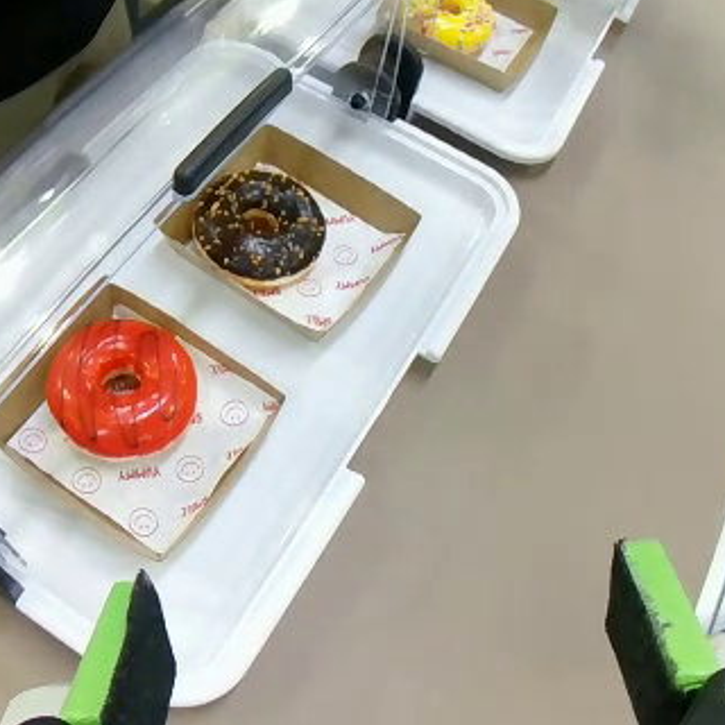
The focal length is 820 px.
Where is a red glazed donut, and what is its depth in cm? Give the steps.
Position in the image: (121, 377)
Endpoints: (46, 388), (195, 388)
Size in the image = 195 - 46 = 149 px
Real size ≈ 9.1 cm
Distance = focal length × real size / size in the image = 820 × 9.1 / 149 = 50.1 cm
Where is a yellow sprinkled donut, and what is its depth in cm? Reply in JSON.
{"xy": [447, 10], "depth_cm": 72.1}
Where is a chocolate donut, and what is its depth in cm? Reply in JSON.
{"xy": [257, 223], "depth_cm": 56.8}
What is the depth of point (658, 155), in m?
0.709
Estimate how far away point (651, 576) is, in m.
0.120
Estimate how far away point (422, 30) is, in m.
0.696
